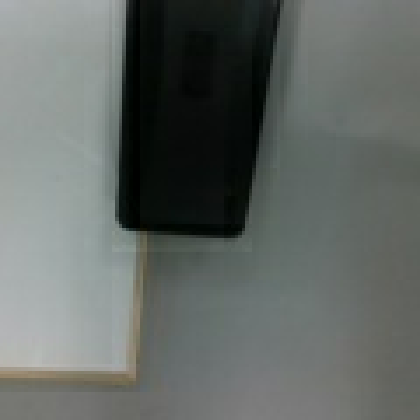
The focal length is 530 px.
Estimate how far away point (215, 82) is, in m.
0.184
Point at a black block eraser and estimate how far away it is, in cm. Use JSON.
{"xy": [197, 113], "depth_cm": 18.7}
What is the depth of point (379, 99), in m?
0.236
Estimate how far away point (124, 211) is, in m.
0.198
